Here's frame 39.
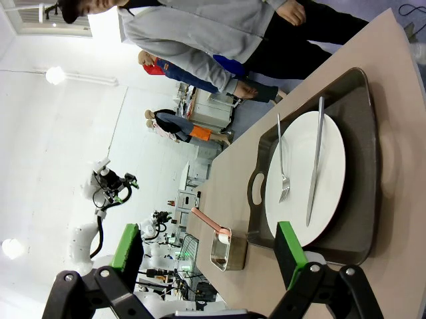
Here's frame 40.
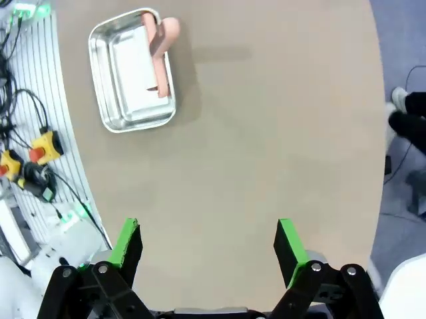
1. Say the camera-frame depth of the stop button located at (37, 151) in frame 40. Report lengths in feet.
That's 1.7 feet.
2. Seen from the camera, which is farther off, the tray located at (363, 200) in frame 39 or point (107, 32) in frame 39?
The farther one is point (107, 32) in frame 39.
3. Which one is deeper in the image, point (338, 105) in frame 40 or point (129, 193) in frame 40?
Point (129, 193) in frame 40 is deeper.
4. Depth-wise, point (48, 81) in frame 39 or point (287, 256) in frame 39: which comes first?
Point (287, 256) in frame 39, by the look of it.
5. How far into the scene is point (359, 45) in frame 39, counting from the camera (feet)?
Maybe 1.1 feet.
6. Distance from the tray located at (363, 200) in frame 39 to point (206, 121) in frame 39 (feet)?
Around 13.2 feet, point to point.
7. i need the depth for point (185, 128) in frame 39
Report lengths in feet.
Roughly 12.6 feet from the viewpoint.
